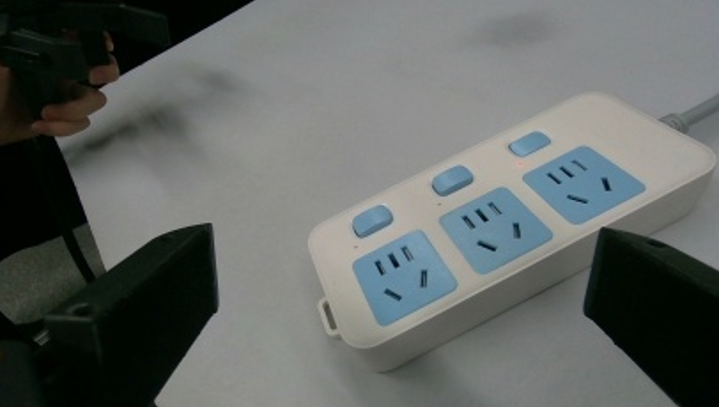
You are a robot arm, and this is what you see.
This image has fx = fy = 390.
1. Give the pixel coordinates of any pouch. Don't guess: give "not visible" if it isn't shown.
not visible
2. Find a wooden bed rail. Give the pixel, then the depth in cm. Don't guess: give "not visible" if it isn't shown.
not visible
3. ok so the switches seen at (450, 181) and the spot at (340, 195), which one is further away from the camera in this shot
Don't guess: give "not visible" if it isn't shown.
The spot at (340, 195).
